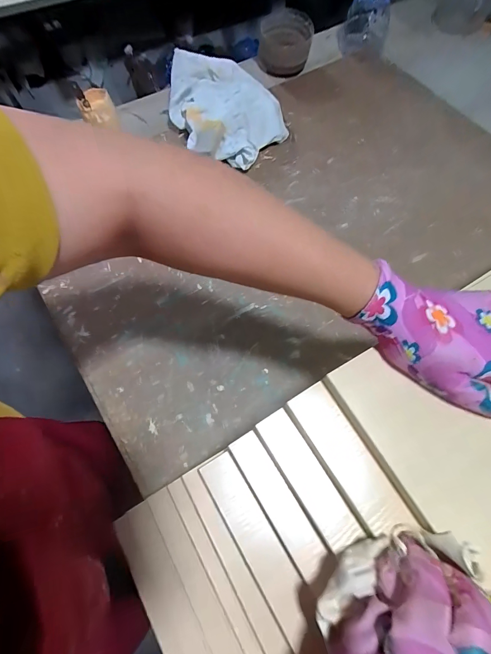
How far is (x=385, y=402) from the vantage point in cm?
25.6

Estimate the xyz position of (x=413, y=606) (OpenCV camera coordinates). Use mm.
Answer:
(93, 154, 177)

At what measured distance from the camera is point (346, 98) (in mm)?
657

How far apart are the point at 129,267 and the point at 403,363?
1.256 feet

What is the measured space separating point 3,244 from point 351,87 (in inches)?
30.42

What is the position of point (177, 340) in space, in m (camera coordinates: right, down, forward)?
(-0.091, 0.019, 0.435)

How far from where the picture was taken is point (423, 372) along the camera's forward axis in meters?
0.246

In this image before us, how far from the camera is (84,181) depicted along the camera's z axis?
0.549 feet

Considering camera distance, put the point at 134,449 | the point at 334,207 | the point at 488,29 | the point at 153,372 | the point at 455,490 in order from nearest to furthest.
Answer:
the point at 455,490 → the point at 134,449 → the point at 153,372 → the point at 334,207 → the point at 488,29

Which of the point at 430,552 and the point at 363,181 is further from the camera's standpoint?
the point at 363,181

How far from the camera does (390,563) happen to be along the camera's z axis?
207 millimetres

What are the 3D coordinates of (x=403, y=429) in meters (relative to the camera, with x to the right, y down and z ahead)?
(0.121, 0.079, 0.248)

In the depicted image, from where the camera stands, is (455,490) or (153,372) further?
(153,372)

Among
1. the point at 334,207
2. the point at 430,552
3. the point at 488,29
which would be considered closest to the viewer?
the point at 430,552

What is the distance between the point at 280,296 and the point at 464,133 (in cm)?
49.1

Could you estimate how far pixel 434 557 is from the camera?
0.203 metres

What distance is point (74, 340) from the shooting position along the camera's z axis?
430 millimetres

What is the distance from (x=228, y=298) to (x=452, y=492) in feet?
1.079

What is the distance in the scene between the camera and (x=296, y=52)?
646 mm

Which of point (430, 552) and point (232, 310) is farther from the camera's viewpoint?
point (232, 310)

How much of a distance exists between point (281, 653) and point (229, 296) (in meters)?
0.369

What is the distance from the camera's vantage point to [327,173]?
22.56 inches

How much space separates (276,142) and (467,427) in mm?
542
